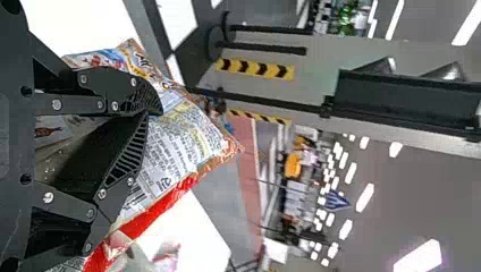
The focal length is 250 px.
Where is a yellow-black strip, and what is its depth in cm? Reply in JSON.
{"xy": [269, 70], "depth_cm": 231.5}
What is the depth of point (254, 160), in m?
4.969
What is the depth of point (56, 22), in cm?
34.7
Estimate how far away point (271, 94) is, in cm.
253.0
